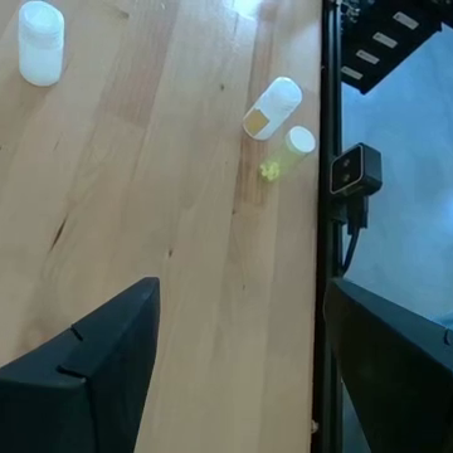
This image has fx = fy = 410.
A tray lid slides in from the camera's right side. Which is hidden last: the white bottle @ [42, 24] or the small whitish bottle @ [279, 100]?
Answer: the white bottle
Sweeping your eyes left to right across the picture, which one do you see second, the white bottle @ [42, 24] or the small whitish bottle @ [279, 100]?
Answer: the small whitish bottle
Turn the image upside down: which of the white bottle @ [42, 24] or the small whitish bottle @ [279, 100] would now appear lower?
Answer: the white bottle
